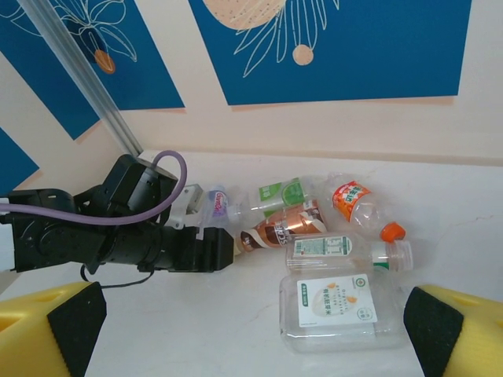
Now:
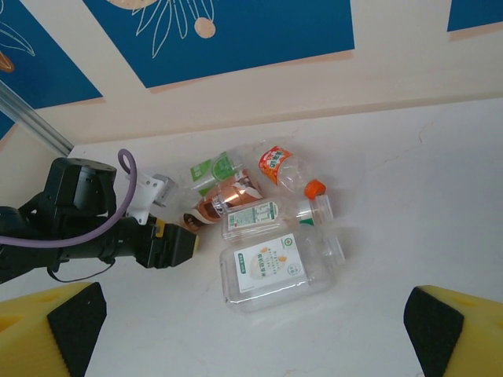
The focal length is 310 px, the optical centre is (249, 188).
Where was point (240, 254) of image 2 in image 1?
[303, 285]
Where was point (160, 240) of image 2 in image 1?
moved
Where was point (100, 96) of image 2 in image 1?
[183, 106]
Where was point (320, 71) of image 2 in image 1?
[412, 113]
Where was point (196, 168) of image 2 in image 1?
[265, 188]
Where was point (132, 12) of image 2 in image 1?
[236, 32]
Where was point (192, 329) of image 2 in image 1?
[235, 356]
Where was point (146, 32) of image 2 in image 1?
[244, 52]
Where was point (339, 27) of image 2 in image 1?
[445, 71]
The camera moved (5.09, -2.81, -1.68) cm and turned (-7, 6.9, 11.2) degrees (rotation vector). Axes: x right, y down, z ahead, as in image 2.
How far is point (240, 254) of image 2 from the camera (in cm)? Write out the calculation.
In image 1: (303, 285)
Lens distortion: small
Corrected for the turn = (303, 285) rotated by (7, -6.9, -11.2) degrees = (278, 236)
Shift in x = 278 - 240 = 38 px
Pixels from centre = 278 - 249 = 29 px
Depth = (focal length * move right - pixels from centre * move ahead) / shift = (310 * 5.09 - 29 * (-1.68)) / 38 = (1577.9 - (-48.72)) / 38 = 1626.62 / 38 = 42.8 cm
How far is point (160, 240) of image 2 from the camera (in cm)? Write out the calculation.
In image 1: it moved, so can't triangulate
Depth by eye ≈ 43.0 cm
